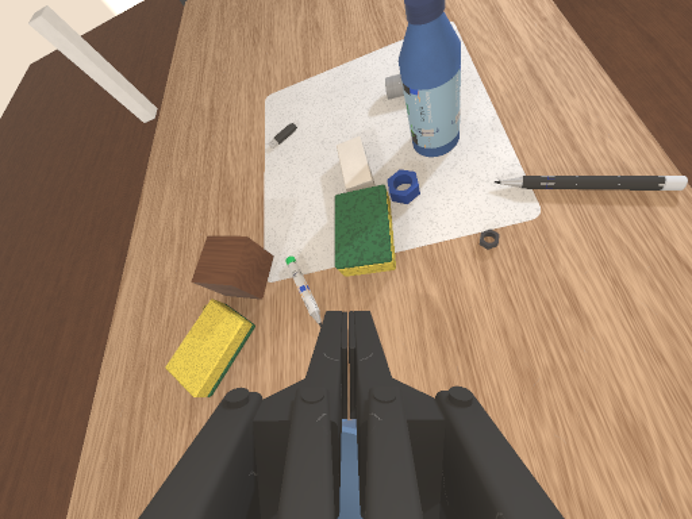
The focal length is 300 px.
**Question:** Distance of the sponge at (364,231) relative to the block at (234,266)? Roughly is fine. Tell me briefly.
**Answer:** ~14 cm

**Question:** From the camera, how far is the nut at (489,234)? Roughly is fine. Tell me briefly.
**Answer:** Roughly 29 cm.

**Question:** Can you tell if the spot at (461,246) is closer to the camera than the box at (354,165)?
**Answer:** Yes

